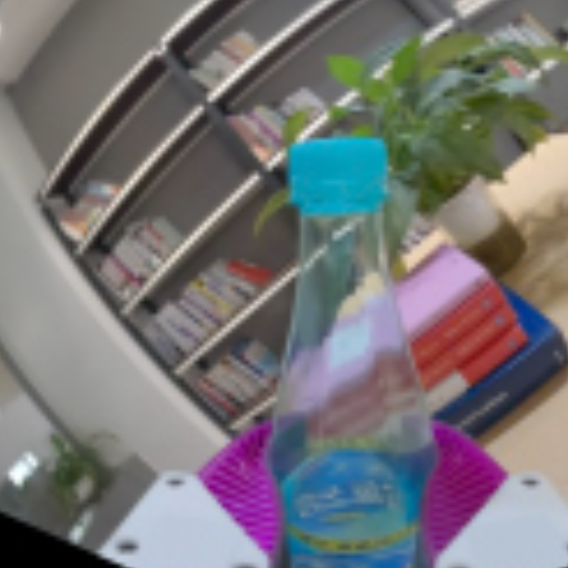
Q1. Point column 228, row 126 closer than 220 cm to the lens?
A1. yes

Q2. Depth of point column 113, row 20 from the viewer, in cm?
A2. approx. 185.4 cm

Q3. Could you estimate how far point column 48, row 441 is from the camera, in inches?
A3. approx. 86.0 in

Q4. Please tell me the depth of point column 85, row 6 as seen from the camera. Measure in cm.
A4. approx. 185.3 cm

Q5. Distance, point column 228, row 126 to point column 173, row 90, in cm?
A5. approx. 55.6 cm

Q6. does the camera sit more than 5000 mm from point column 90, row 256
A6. no

